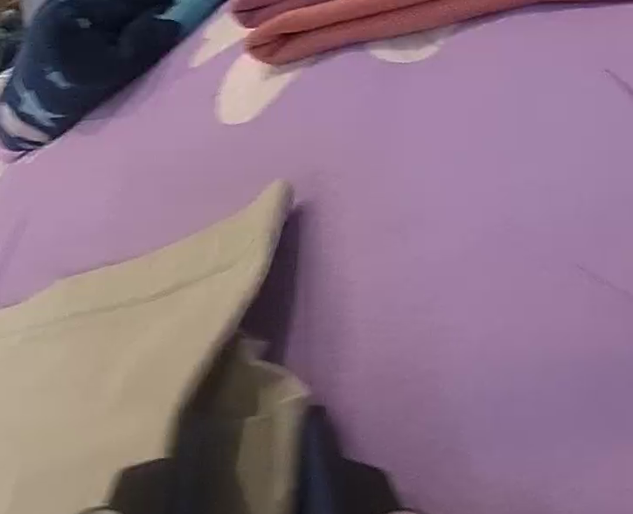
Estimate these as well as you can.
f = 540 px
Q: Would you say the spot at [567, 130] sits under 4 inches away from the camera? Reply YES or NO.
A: NO
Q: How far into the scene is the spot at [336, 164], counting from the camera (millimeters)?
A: 169 millimeters
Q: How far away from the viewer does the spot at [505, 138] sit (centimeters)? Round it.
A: 14 centimeters
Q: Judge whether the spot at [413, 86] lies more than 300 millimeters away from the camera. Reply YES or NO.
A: NO
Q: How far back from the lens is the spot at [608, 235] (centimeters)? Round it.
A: 10 centimeters
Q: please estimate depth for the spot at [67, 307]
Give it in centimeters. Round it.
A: 22 centimeters
